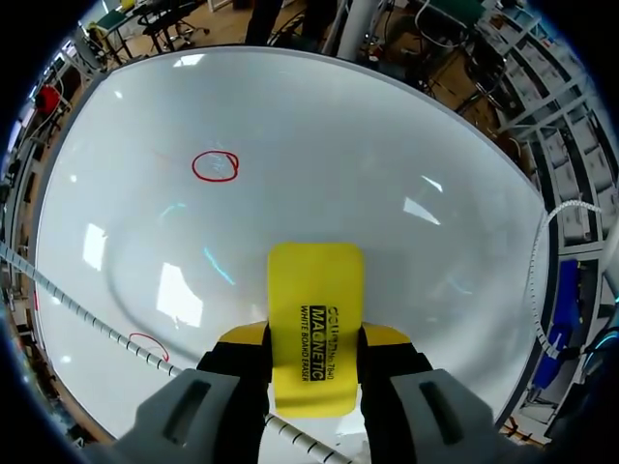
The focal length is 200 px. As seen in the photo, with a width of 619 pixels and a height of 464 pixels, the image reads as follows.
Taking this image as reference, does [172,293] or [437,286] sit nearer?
[172,293]

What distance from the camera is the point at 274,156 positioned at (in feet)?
0.437

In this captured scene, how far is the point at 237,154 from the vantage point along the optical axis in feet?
0.427

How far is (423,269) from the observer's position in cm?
13.7

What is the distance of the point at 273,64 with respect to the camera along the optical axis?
14.5 centimetres

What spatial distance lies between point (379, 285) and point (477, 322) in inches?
4.98

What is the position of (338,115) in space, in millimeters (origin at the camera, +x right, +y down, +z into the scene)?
(20, -99, 144)

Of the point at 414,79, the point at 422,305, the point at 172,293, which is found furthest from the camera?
the point at 414,79

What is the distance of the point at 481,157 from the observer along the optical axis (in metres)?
0.165

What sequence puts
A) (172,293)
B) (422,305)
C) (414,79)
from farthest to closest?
(414,79), (422,305), (172,293)

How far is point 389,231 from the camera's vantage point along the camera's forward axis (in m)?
0.137

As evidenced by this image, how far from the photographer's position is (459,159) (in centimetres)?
15.7

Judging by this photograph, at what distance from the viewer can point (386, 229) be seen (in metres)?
0.137

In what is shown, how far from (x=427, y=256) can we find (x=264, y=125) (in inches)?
6.27

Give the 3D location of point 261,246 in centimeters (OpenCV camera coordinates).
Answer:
(-3.3, 0.6, 12.5)

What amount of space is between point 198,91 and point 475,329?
1.155 feet

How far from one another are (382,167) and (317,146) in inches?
2.01

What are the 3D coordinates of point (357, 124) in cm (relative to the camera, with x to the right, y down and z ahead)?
(3.5, -9.2, 14.5)

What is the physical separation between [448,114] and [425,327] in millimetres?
224

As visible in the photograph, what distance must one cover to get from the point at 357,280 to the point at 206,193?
11.2 cm

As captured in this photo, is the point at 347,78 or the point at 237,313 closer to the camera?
the point at 237,313

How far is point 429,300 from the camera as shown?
0.135 meters

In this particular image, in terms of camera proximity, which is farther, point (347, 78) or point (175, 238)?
point (347, 78)
